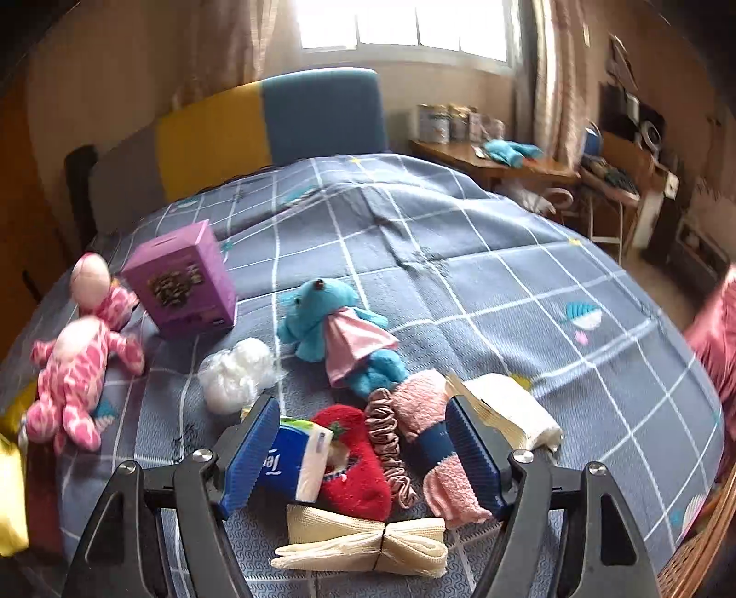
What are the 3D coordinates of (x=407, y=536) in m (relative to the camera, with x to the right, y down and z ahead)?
(0.026, 0.121, 0.123)

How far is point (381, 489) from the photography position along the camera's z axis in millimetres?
143

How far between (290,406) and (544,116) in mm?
1577

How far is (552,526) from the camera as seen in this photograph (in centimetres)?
12.7

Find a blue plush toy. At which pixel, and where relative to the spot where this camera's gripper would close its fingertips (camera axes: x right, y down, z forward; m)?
(331, 322), offset (-0.028, -0.035, 0.122)

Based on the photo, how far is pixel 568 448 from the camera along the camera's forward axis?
0.569 ft

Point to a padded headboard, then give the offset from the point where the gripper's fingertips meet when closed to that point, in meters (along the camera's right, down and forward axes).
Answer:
(258, 123), offset (-0.318, -0.640, 0.540)

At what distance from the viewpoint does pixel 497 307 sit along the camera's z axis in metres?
0.30

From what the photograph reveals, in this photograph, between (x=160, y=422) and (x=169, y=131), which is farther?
(x=169, y=131)

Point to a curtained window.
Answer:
[405,23]

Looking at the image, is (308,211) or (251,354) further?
(308,211)

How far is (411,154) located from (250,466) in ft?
4.24

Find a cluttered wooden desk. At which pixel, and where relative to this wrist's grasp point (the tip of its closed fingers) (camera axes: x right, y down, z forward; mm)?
[497,166], offset (402, -495, 547)

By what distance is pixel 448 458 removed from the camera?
0.524ft

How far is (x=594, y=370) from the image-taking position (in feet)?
0.73

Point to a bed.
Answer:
[460,275]

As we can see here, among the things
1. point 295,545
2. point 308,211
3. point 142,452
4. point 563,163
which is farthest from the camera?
point 563,163

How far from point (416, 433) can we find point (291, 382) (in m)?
0.13

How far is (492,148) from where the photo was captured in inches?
28.73

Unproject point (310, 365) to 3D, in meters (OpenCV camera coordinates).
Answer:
(-0.049, 0.044, 0.268)

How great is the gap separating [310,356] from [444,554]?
18.7cm

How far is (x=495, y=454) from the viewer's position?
0.07 meters
